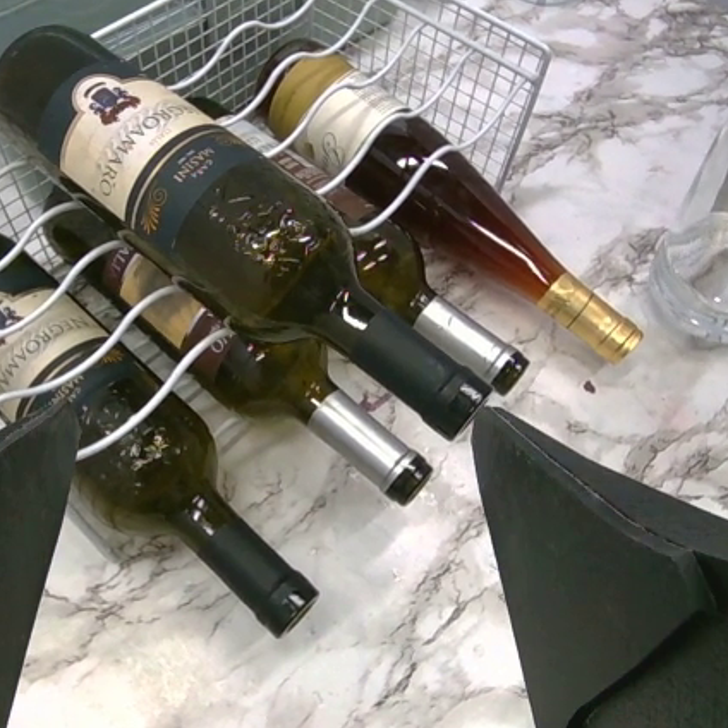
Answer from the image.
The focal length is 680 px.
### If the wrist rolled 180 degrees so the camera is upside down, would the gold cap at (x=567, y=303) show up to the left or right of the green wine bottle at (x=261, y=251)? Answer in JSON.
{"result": "left"}

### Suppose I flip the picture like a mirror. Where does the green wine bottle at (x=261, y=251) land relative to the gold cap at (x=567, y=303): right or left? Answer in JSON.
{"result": "right"}

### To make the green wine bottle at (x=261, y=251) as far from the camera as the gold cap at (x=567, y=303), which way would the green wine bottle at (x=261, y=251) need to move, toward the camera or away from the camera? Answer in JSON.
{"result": "away from the camera"}

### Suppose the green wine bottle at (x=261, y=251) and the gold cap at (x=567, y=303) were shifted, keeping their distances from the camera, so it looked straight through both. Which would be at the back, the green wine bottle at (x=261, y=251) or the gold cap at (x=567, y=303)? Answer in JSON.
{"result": "the gold cap"}

